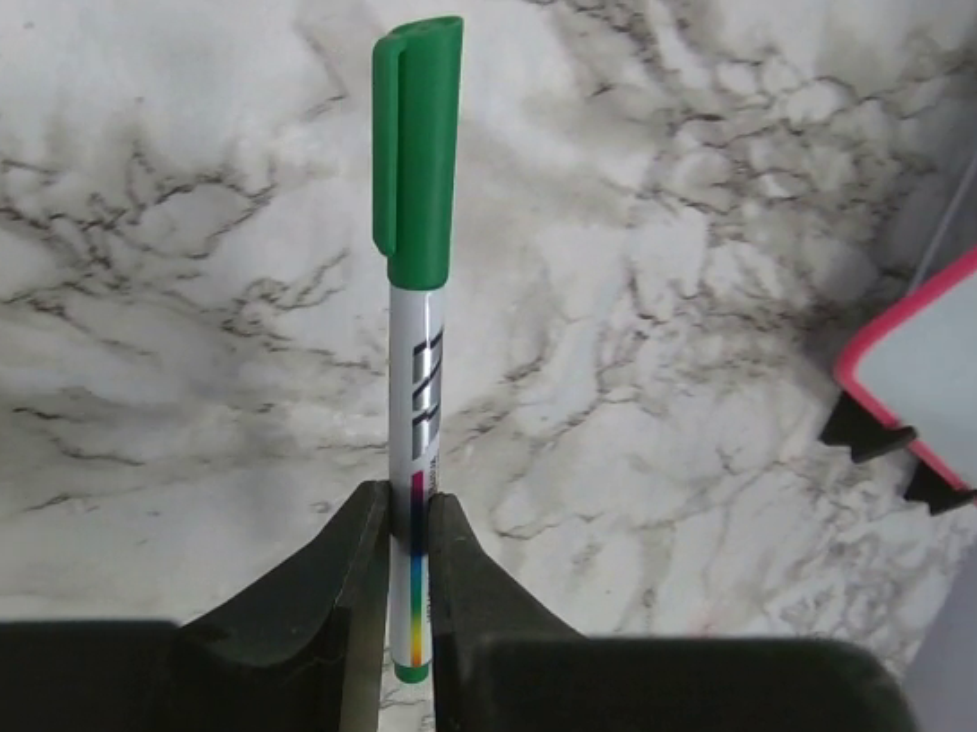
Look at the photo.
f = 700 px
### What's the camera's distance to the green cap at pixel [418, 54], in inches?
Estimated at 4.0in.

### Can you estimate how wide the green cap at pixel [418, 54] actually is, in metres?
Around 0.013m, I'd say.

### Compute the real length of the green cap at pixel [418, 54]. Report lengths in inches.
Estimated 1.6in.

